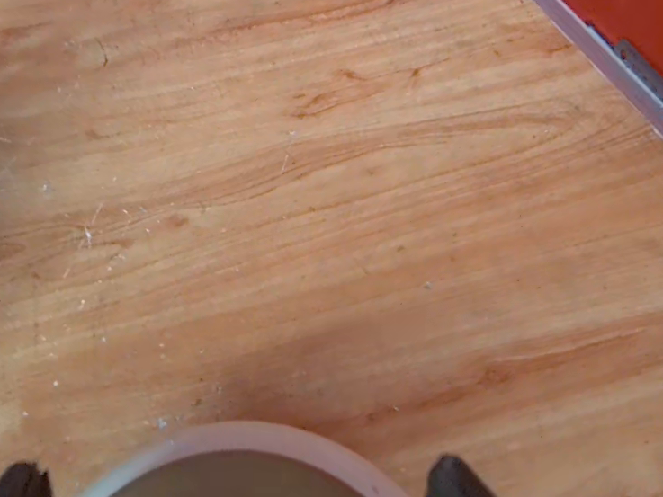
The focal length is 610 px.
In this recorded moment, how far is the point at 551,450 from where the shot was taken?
26.3cm

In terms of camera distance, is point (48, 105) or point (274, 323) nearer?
point (274, 323)

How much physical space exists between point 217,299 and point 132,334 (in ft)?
0.136

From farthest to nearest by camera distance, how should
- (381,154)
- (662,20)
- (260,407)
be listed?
(662,20), (381,154), (260,407)

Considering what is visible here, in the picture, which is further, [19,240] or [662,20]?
[662,20]

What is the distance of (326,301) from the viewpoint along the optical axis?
0.289m

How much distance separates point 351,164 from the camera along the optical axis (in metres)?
0.333

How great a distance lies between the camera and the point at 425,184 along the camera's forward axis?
0.329 metres

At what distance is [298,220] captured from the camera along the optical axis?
0.313m

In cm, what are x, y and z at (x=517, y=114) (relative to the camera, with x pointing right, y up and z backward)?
(10.4, 7.4, -35.8)

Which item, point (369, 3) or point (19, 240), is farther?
point (369, 3)

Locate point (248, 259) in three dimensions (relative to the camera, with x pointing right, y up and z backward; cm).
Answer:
(-4.2, -0.4, -29.9)

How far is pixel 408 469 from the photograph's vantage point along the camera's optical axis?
9.99 inches

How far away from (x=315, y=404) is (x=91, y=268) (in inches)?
4.92

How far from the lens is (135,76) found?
0.364m

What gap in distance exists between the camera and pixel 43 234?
299mm

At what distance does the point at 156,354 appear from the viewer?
10.65 inches

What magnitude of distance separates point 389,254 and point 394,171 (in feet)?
0.166

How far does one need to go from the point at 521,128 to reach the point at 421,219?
8.6 centimetres

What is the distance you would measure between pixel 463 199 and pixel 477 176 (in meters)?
0.017

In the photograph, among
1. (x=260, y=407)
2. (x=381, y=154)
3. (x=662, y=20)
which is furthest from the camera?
(x=662, y=20)

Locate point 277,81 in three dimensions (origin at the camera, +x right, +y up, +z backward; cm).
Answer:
(-3.4, 9.8, -36.6)

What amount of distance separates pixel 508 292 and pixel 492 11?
0.659ft
